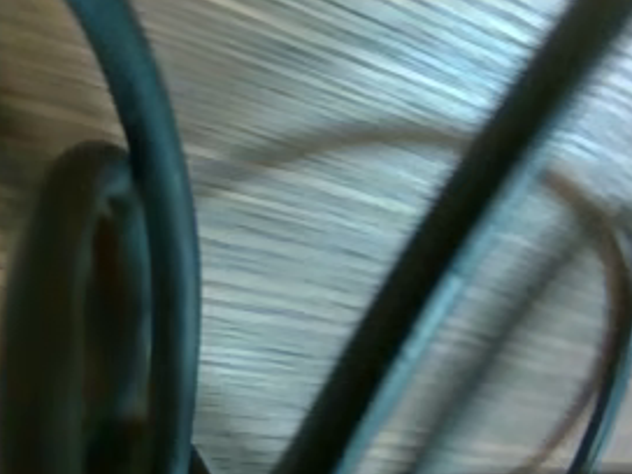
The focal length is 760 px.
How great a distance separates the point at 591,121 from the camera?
0.105 m

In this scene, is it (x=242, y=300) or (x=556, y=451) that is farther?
(x=556, y=451)

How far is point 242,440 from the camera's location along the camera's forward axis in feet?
0.340

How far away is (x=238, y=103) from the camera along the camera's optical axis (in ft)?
0.258

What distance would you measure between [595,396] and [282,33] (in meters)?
0.091

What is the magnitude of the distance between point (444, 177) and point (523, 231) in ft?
0.059

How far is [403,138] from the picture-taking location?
9.1 centimetres

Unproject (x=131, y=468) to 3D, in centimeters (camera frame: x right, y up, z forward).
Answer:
(-2.1, -2.6, 8.3)

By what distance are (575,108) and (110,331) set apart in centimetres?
6.4

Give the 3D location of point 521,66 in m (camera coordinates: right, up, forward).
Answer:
(0.023, 0.020, 0.095)

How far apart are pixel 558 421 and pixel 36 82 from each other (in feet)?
0.348

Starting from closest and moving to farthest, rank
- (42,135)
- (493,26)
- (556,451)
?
(42,135) < (493,26) < (556,451)

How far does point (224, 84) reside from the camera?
3.01 inches

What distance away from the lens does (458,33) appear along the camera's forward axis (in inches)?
3.46

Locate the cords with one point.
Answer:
(131, 231)

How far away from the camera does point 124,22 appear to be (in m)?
0.068

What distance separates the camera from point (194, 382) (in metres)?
0.088
